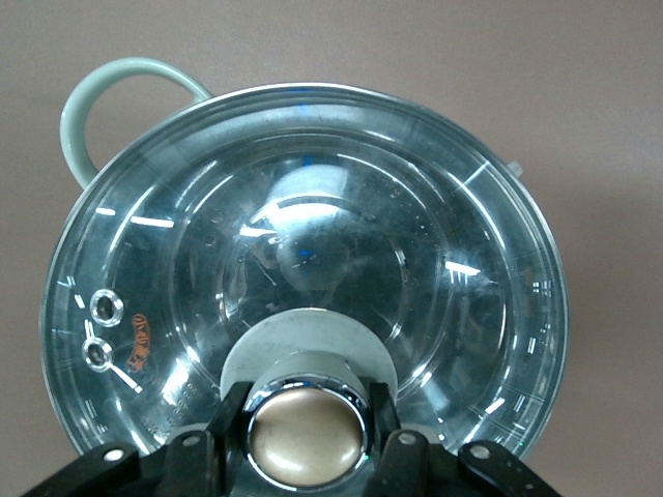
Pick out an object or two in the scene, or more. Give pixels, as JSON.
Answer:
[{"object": "pot", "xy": [94, 104]}]

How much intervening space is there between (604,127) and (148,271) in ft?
1.11

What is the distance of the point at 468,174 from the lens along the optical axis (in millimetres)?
182

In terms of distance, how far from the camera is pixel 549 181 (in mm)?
314

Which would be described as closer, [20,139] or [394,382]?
[394,382]

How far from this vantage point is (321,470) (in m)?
0.13

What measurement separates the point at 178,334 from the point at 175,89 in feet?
0.58

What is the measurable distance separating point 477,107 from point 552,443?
0.31 metres

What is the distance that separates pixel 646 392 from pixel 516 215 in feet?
0.99

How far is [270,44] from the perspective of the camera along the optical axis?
0.921ft

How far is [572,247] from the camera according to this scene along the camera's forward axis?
1.072 feet

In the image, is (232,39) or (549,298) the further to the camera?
(232,39)

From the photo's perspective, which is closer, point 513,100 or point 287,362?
point 287,362

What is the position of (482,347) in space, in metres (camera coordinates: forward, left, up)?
(0.210, -0.077, -0.050)

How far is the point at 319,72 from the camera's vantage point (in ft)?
0.94

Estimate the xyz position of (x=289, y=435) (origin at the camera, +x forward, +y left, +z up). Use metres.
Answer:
(0.130, 0.015, -0.060)

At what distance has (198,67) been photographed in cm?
28.1

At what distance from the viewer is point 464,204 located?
19.2cm
